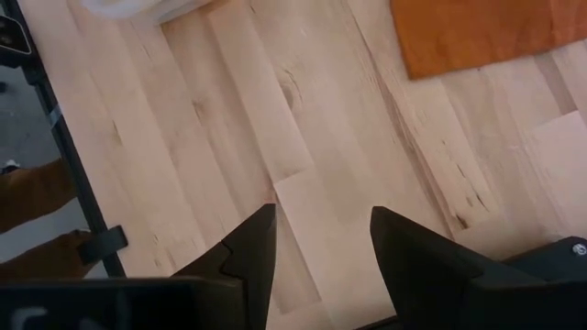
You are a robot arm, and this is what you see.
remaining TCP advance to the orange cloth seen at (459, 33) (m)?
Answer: 0.199
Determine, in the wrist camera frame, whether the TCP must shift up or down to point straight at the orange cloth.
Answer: up
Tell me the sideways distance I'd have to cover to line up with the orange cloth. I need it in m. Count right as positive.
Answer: 0.144
